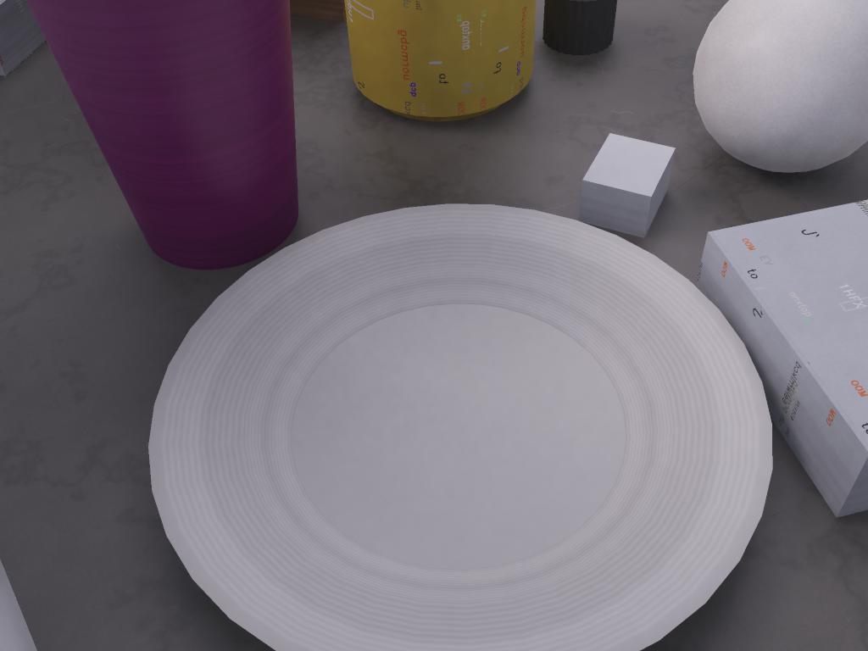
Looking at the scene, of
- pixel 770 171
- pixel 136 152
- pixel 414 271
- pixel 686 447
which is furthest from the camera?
pixel 770 171

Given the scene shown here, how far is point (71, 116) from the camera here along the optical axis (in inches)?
14.58

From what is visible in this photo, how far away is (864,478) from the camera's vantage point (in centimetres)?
21.7

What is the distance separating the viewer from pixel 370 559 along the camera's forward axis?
22.0 centimetres

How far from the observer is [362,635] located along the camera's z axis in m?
0.198

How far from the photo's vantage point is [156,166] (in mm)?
267

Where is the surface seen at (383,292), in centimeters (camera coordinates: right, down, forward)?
(-1.5, -1.0, 28.1)

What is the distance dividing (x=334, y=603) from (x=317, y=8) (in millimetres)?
297

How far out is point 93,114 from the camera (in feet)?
0.856

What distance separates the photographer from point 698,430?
0.236m

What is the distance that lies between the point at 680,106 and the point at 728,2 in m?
0.058

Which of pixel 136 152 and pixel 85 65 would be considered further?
pixel 136 152

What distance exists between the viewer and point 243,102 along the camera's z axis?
0.851 feet

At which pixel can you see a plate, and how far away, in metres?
(460, 439), 0.245 metres

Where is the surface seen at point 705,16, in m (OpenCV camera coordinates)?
(0.121, -0.138, 0.410)

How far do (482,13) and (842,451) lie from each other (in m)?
0.192

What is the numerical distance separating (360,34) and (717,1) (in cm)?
17.9

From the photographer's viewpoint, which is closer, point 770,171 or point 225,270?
point 225,270
